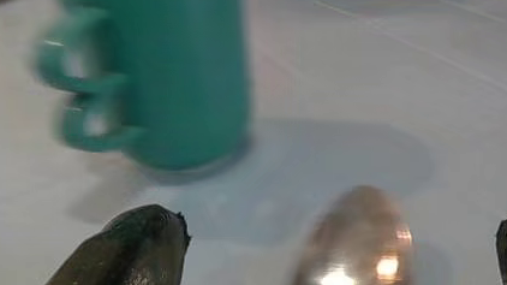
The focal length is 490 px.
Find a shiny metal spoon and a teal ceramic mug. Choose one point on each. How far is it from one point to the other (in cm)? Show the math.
Shiny metal spoon: at (350, 275), depth ≈ 15.3 cm
Teal ceramic mug: at (159, 55), depth ≈ 19.4 cm
Gap across the image ≈ 11.0 cm
Depth gap = 19.4 - 15.3 = 4.1 cm
Distance = √(gap across the image² + depth gap²) = √(11.0² + 4.1²) = 11.7 cm
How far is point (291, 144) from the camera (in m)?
0.263
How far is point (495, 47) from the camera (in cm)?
37.2
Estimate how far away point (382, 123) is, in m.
0.280
